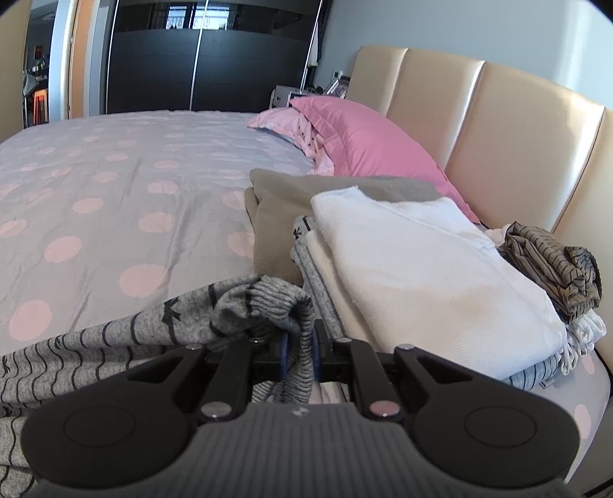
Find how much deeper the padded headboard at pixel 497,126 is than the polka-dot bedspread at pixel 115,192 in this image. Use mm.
~181 mm
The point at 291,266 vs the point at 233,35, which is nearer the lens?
the point at 291,266
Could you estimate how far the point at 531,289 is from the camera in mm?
~235 mm
